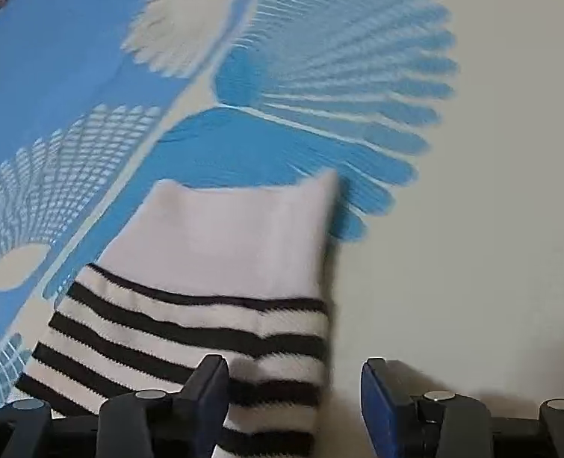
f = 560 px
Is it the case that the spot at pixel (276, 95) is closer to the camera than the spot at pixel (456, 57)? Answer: no
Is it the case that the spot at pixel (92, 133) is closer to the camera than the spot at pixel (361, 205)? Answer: no
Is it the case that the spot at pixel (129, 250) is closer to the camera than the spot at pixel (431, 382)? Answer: no
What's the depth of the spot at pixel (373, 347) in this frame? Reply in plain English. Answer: The distance between the lens and the spot at pixel (373, 347) is 16 cm.
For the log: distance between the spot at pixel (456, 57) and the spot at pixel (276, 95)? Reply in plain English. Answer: As the crow flies, the spot at pixel (456, 57) to the spot at pixel (276, 95) is 9 cm.
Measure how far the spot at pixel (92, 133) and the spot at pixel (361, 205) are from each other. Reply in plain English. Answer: As the crow flies, the spot at pixel (92, 133) to the spot at pixel (361, 205) is 20 cm.
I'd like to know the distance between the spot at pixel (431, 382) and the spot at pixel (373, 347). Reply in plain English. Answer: Between the spot at pixel (431, 382) and the spot at pixel (373, 347), the distance is 2 cm.
